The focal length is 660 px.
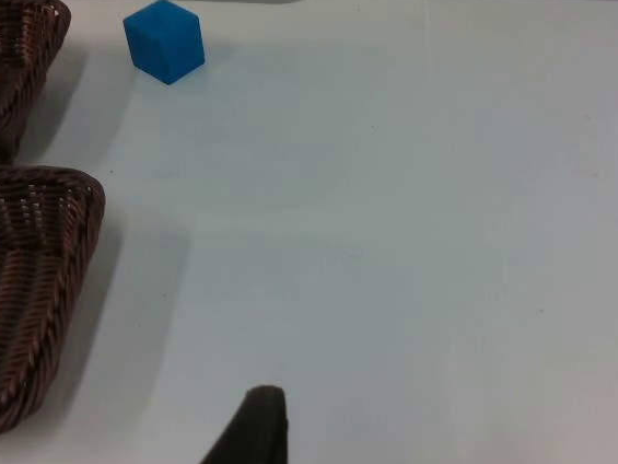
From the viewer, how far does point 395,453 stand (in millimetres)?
394

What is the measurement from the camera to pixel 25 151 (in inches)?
22.52

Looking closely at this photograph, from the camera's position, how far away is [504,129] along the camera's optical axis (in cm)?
58.8

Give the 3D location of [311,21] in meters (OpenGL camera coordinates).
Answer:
(0.002, 0.219, -0.703)

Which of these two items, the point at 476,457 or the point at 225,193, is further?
the point at 225,193

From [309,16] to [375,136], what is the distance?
0.647 feet

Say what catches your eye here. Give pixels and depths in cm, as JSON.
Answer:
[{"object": "blue cube", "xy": [164, 39], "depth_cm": 59.9}]

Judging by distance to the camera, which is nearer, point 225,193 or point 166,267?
point 166,267

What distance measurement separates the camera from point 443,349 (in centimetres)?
44.1

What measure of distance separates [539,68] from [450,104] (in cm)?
10.8

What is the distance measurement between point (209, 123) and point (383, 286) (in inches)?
9.07

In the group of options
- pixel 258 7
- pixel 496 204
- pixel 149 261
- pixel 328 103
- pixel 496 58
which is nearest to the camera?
pixel 149 261

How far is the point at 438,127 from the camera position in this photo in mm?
591

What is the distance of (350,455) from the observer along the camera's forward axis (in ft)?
1.291

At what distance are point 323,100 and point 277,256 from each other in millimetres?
189

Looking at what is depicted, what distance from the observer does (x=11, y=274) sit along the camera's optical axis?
47.0cm

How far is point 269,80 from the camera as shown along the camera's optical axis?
2.091 feet

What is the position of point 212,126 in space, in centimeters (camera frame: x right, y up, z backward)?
(-8.5, 9.3, -59.3)
